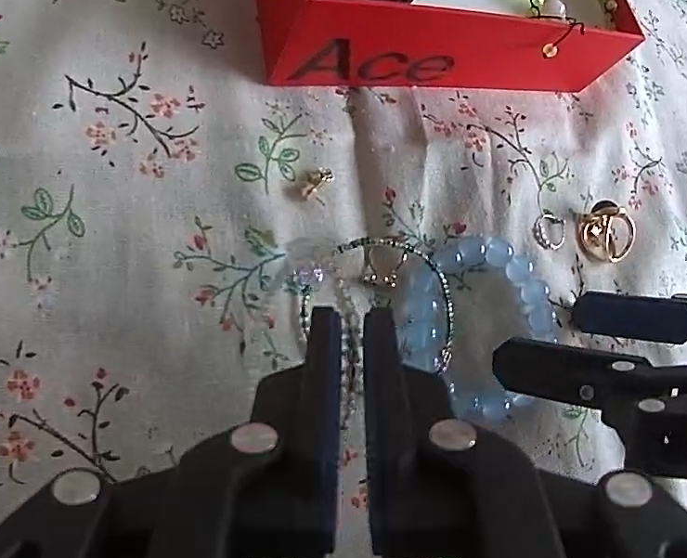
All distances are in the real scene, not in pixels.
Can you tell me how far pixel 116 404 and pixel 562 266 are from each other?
0.624ft

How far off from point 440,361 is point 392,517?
14.4 centimetres

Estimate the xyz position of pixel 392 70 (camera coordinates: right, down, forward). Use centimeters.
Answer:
(2.0, -8.7, 22.7)

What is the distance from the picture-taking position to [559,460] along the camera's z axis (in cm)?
20.7

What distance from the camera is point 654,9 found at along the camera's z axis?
35.8 cm

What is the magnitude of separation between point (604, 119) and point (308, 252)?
189mm

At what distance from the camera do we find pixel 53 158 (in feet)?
0.565

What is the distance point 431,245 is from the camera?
8.90 inches

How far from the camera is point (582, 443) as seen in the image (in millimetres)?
212

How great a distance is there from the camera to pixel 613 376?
151 mm

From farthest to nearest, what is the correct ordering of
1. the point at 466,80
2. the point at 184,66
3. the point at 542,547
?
the point at 466,80, the point at 184,66, the point at 542,547

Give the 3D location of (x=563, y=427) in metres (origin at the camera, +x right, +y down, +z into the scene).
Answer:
(0.087, 0.062, 0.212)

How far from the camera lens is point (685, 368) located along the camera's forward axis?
142 millimetres

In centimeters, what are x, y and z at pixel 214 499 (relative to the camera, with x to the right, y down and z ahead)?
(-1.7, 3.0, 7.1)

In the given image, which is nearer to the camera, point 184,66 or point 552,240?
point 184,66

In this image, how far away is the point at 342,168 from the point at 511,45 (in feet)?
0.298

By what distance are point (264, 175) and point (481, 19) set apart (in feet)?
0.337

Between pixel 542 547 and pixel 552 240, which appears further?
pixel 552 240

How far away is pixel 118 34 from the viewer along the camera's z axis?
0.635ft

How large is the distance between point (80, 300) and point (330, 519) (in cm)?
13.0

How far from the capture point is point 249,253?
0.197m

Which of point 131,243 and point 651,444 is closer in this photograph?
point 651,444

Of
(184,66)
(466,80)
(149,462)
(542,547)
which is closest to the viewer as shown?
(542,547)
